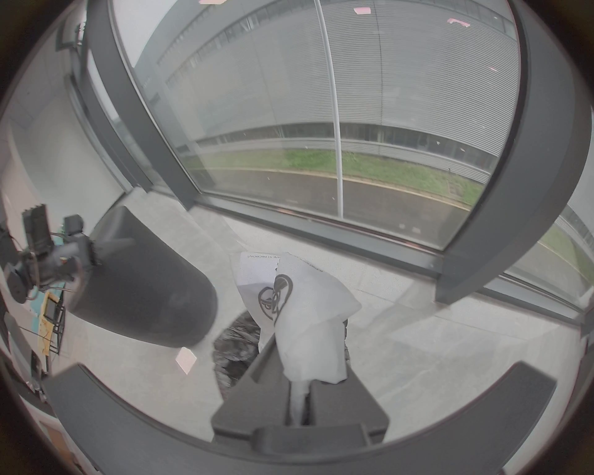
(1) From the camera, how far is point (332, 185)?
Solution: Measured from the camera, point (332, 185) is 48.1 cm away.
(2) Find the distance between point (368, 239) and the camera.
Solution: The distance from the camera to point (368, 239) is 52.5 cm.
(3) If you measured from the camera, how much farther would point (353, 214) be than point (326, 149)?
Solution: Behind point (326, 149), at a greater camera distance, sits point (353, 214), by 13.5 cm.
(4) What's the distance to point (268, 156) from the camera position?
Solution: From the viewpoint of this photo, point (268, 156) is 51.4 cm away.
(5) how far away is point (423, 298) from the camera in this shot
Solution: Measured from the camera, point (423, 298) is 41.0 cm away.
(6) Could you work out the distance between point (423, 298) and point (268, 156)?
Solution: Between point (423, 298) and point (268, 156), the distance is 69.6 cm.
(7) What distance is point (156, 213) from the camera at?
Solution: Point (156, 213) is at a depth of 116.3 cm.
